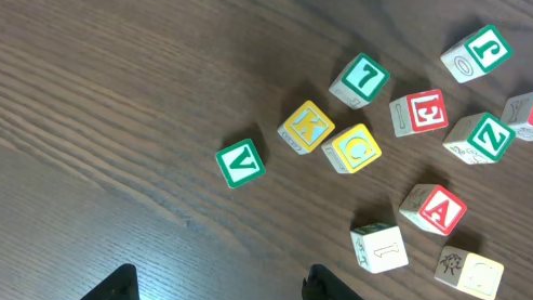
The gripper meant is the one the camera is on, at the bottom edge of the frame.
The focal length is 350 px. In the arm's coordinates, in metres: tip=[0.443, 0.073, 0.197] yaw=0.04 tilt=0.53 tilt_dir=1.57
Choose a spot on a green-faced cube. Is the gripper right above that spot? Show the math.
Green-faced cube: at (479, 139)
Spot straight below the gripper: (211, 219)
Offset right in the image ~ 0.208 m
Offset up in the image ~ 0.067 m
Image right, in the arm's axes = (cos(yaw), sin(yaw)) = (cos(0.04), sin(0.04)) = (0.999, 0.040)
Image up, in the arm's axes = (-sin(yaw), cos(yaw)) = (-0.040, 0.999)
Move = offset right * image right + offset up * image up = 0.208 * (0.999, 0.040) + 0.067 * (-0.040, 0.999) = (0.205, 0.075) m
New position = tip + move = (0.443, 0.073) + (0.205, 0.075) = (0.648, 0.148) m
Length of the move = sqrt(0.205**2 + 0.075**2) = 0.218 m
Lined up (within 0.02 m)? 0.218 >= 0.02, so no
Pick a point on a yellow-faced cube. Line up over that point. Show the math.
Yellow-faced cube: at (351, 150)
Spot straight below the gripper: (211, 219)
Offset right in the image ~ 0.107 m
Offset up in the image ~ 0.057 m
Image right, in the arm's axes = (cos(yaw), sin(yaw)) = (cos(0.04), sin(0.04)) = (0.999, 0.040)
Image up, in the arm's axes = (-sin(yaw), cos(yaw)) = (-0.040, 0.999)
Move = offset right * image right + offset up * image up = 0.107 * (0.999, 0.040) + 0.057 * (-0.040, 0.999) = (0.105, 0.061) m
New position = tip + move = (0.443, 0.073) + (0.105, 0.061) = (0.548, 0.134) m
Length of the move = sqrt(0.105**2 + 0.061**2) = 0.121 m
Lined up already (within 0.02 m)? 0.121 >= 0.02, so no
